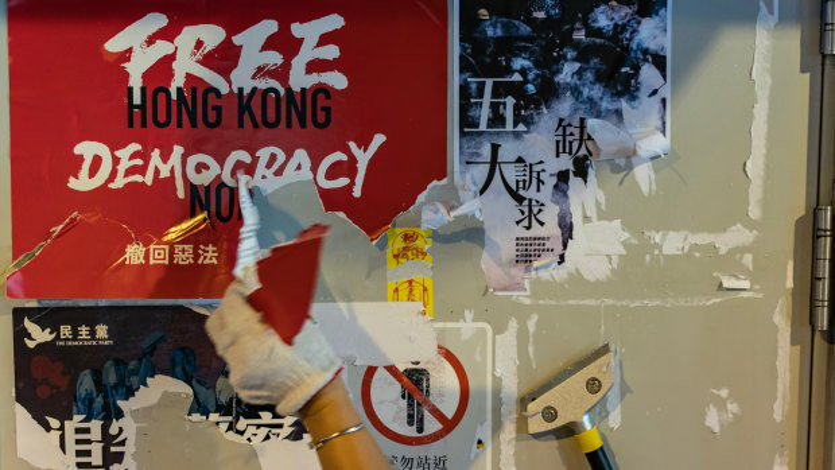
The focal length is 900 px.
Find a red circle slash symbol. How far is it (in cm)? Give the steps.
Pixel: (422, 400)
Edge pixels: (365, 410), (469, 396)
Size in pixels = √((469 - 365)² + (410 - 396)²) = 105 px
Actual size ≈ 12.7 cm
Depth = focal length × actual size / size in pixels = 900 × 12.7 / 105 = 108.9 cm
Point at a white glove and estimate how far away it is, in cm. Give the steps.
Pixel: (268, 356)
Edge pixels: (212, 314), (317, 391)
Size in pixels = √((317 - 212)² + (391 - 314)²) = 130 px
Actual size ≈ 12.9 cm
Depth = focal length × actual size / size in pixels = 900 × 12.9 / 130 = 89.3 cm
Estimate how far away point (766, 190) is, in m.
1.073
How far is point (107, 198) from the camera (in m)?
1.071
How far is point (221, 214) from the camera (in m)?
1.076
